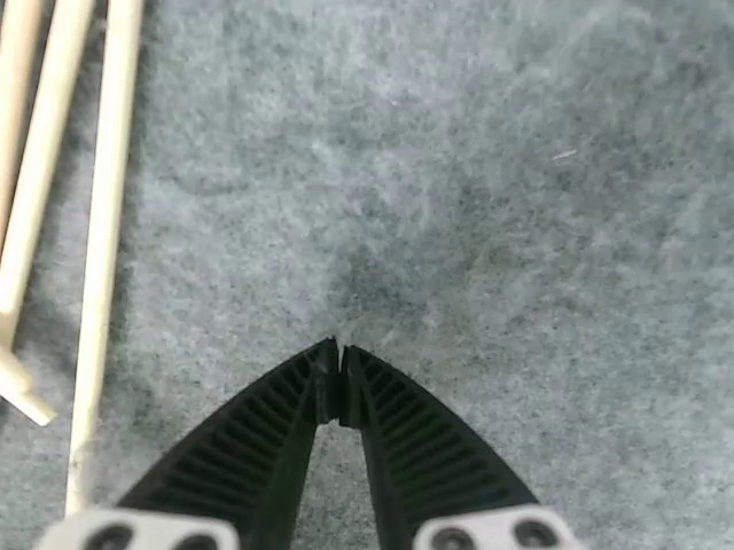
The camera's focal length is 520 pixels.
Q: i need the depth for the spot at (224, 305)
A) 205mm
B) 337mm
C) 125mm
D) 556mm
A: C
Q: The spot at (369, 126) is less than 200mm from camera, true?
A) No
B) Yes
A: B
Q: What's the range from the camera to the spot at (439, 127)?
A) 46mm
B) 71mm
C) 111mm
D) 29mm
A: C
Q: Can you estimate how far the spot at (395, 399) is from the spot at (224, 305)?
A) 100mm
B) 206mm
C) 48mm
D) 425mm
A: C
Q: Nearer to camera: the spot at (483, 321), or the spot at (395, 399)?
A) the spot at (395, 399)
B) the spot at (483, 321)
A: A
